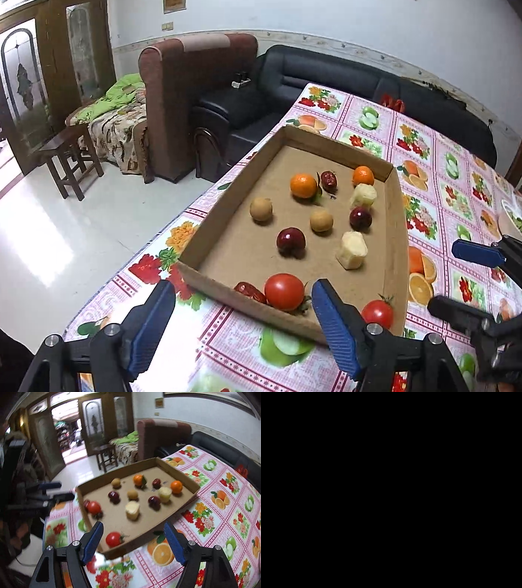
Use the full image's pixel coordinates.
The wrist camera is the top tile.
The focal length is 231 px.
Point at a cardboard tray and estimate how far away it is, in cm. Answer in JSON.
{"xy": [195, 255], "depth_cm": 21.1}
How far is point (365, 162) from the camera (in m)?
0.335
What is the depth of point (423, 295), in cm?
20.5
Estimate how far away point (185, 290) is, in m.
0.205
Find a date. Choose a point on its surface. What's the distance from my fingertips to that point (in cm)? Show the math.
Where the fingertips would meet: pixel (242, 282), depth: about 13.1 cm
Date: pixel (251, 292), depth: about 18.6 cm
Forward = object depth - fingertip depth = 18.6 - 13.1 = 5.5 cm
Right of the fingertips: about 0.7 cm
Down from the fingertips: about 2.3 cm
Distance = sqrt(forward^2 + right^2 + down^2) = sqrt(5.5^2 + 0.7^2 + 2.3^2) = 6.0 cm
